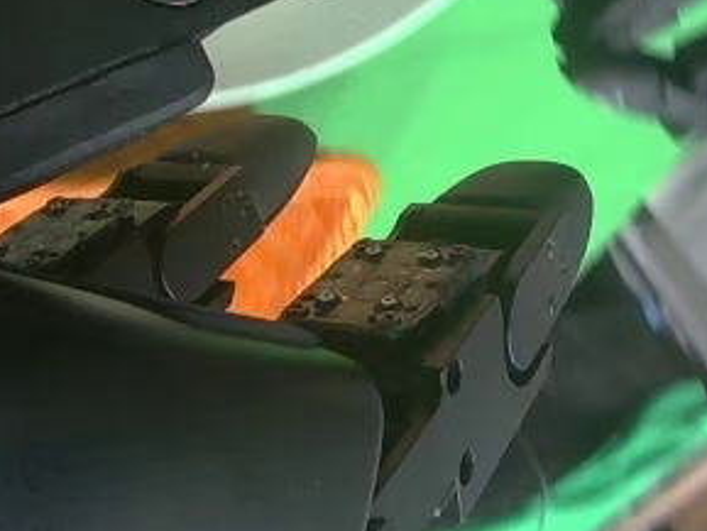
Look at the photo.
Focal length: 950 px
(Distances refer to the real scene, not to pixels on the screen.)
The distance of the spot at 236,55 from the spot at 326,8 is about 1.4 inches.
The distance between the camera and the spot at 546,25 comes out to 19.9 inches.
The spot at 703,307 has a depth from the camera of 87.9 inches.
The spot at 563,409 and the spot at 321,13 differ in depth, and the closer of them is the spot at 321,13.
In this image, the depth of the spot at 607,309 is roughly 49.3 inches.
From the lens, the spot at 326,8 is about 12.7 inches away.
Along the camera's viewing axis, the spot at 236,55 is 12.7 inches out.
